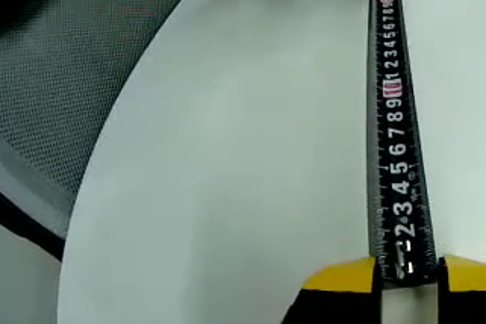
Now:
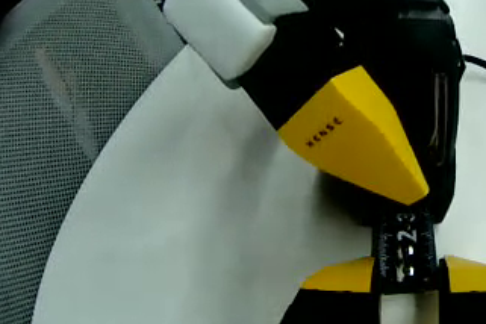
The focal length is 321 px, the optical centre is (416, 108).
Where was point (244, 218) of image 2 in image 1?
out of view
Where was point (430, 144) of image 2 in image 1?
out of view
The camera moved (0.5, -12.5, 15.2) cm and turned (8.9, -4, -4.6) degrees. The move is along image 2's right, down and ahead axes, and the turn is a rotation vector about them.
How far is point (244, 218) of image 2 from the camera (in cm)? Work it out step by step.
Same point in image 1: out of view, so can't triangulate
Depth ≈ 14.2 cm
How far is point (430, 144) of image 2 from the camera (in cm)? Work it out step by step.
Same point in image 1: out of view, so can't triangulate
Depth ≈ 12.2 cm
